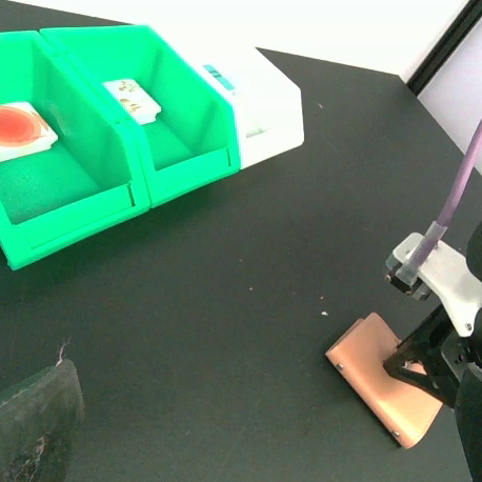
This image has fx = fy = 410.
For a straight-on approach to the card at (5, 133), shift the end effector 23.9 centimeters left and 0.6 centimeters up.
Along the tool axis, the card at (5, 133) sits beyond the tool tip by 29.8 centimeters.
